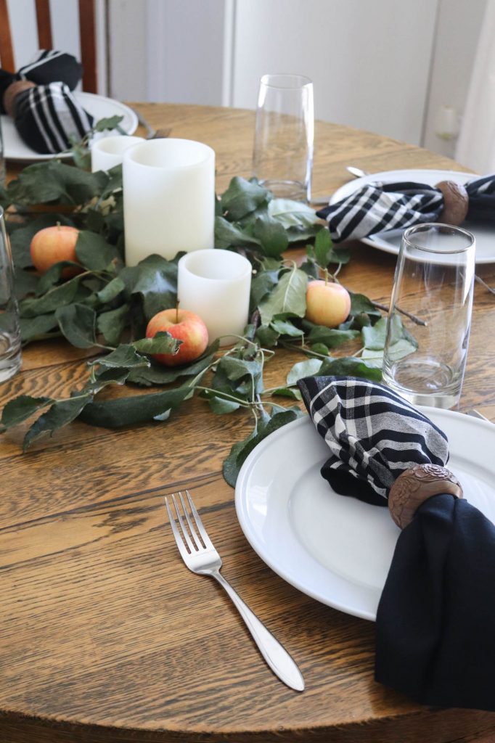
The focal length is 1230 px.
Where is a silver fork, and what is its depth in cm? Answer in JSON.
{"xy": [211, 567], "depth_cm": 88.3}
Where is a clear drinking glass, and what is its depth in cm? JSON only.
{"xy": [436, 308], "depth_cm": 103.1}
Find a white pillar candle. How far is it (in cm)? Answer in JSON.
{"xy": [167, 198], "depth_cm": 117.5}
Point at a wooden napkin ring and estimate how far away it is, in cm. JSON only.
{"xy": [419, 490], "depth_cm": 87.0}
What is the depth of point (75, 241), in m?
1.235
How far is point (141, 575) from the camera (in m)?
0.880
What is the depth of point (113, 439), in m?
1.022
